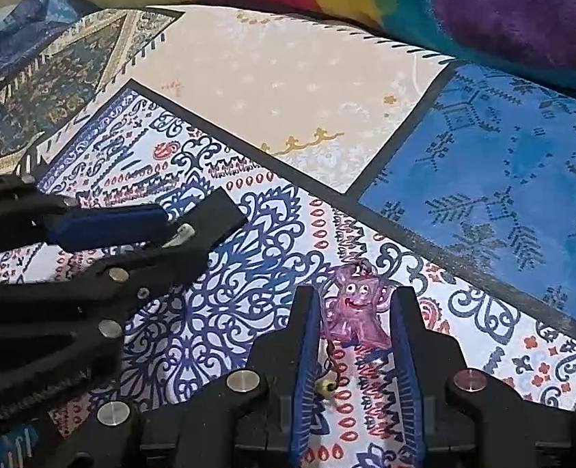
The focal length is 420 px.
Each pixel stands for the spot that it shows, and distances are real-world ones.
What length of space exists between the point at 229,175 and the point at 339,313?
90 millimetres

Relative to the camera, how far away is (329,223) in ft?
0.584

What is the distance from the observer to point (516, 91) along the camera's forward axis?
18.2 cm

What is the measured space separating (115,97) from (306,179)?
6.82 inches

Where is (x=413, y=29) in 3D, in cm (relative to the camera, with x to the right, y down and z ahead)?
(8.3, -14.1, 25.7)

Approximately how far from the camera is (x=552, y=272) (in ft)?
0.456

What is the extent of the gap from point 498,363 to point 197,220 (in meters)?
0.143

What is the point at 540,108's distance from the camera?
0.570ft

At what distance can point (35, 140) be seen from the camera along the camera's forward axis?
286mm

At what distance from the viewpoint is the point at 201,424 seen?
7.2 centimetres

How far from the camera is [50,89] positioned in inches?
12.72

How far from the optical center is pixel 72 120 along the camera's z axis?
0.281 m

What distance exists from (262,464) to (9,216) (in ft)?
0.444

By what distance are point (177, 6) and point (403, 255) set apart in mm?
299

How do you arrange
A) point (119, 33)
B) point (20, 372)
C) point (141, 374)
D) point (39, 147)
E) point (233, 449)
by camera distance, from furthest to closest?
point (119, 33)
point (39, 147)
point (141, 374)
point (20, 372)
point (233, 449)

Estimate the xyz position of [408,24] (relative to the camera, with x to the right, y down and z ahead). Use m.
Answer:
(0.080, -0.145, 0.257)

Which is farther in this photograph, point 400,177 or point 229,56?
point 229,56

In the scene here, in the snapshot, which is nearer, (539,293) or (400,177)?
(539,293)

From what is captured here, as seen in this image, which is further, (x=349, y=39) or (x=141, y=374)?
(x=349, y=39)

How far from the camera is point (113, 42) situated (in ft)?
1.093

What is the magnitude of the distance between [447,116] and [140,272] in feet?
0.503

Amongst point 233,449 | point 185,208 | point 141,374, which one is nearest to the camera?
point 233,449

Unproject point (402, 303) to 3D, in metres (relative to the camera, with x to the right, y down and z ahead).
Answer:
(0.031, 0.019, 0.111)
